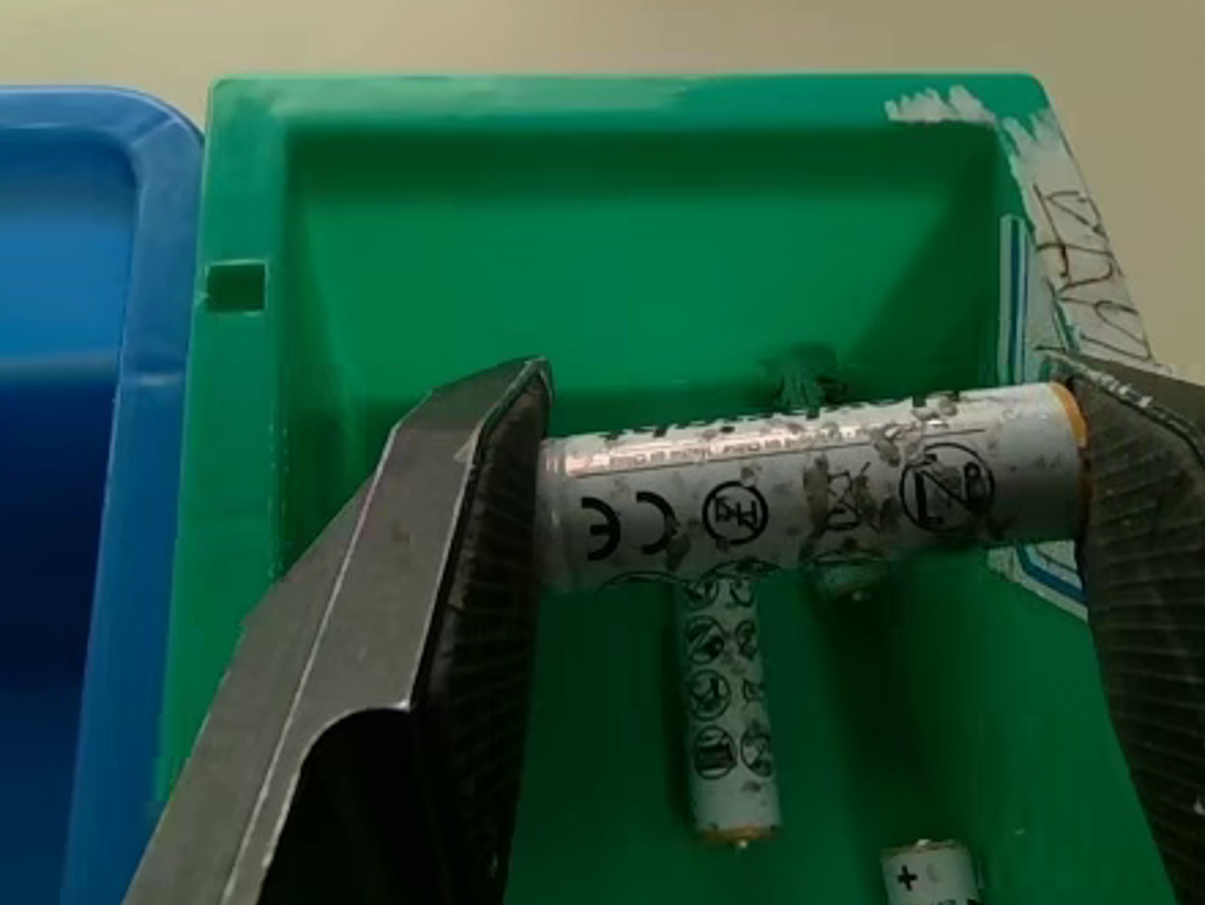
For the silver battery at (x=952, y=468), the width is 1.3 cm.
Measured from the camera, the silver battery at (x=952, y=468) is 9.1 cm away.
